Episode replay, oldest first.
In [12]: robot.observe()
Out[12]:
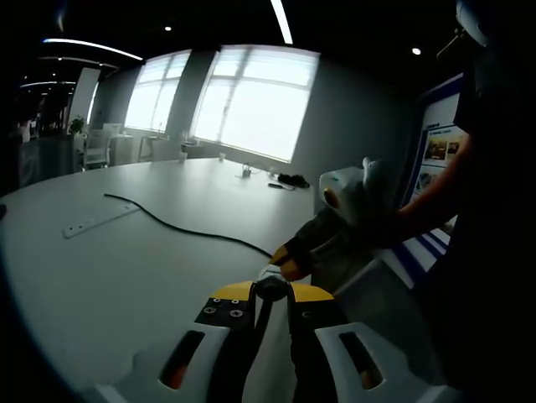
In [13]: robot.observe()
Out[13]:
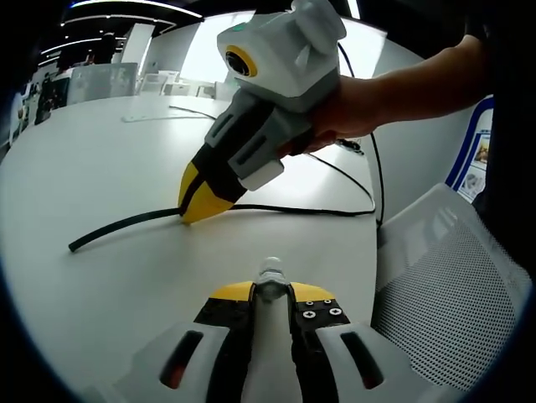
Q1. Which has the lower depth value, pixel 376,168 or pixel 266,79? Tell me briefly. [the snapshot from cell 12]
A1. Closer: pixel 376,168

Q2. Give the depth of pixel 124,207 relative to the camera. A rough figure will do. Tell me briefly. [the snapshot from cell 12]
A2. About 45 centimeters from the camera.

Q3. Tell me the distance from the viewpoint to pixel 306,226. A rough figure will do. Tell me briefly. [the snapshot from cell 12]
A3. Somewhere near 25 centimeters.

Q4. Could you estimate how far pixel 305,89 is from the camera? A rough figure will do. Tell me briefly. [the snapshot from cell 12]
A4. Looks like 211 centimeters.

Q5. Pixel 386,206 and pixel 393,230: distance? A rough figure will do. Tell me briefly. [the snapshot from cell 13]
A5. Roughly 224 centimeters in a straight line.

